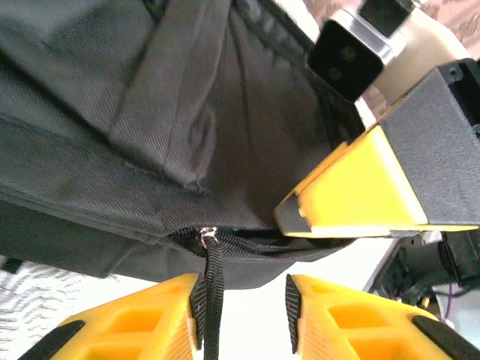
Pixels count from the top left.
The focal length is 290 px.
Q1. Should the TCP slide left or right to align with the metal slider at (206, 235)?
A1. left

Q2. how far till the fingertips are even with the metal slider at (206, 235)
Give it in centimetres.
A2. 3.7 cm

